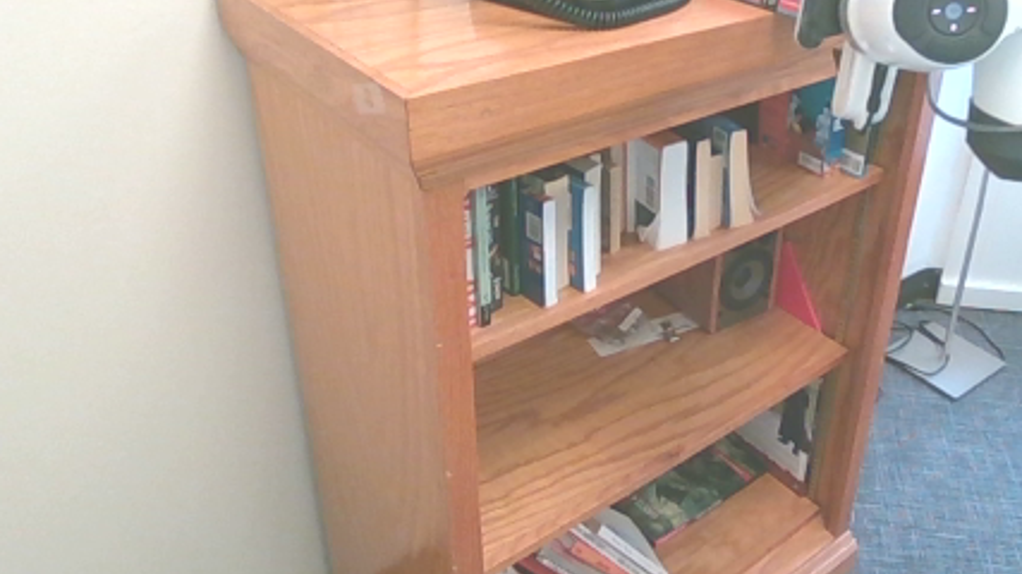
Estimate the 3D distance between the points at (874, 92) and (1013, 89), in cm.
13.8
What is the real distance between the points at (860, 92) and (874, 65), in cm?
2.7
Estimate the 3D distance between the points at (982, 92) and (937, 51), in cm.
8.6
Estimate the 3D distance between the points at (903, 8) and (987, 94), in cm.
10.9
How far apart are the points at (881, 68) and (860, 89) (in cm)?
2.9
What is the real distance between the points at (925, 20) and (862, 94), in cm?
18.5
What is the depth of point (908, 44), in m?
0.633
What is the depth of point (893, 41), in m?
0.641
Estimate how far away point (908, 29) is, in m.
0.626
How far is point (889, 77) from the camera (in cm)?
79.8
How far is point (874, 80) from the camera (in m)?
0.783
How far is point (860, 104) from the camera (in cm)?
80.5
